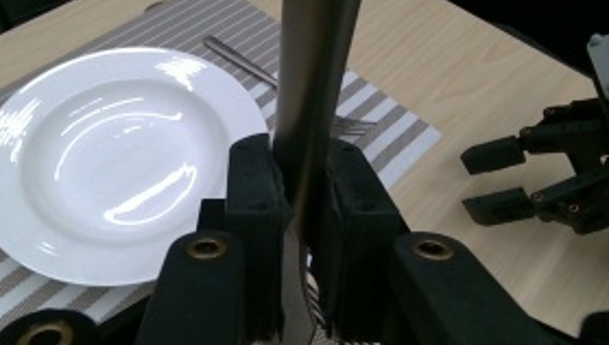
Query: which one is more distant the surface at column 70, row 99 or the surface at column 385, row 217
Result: surface at column 70, row 99
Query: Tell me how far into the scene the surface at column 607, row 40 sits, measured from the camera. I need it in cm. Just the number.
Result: 29.2
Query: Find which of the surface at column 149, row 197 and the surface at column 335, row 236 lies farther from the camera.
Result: surface at column 149, row 197
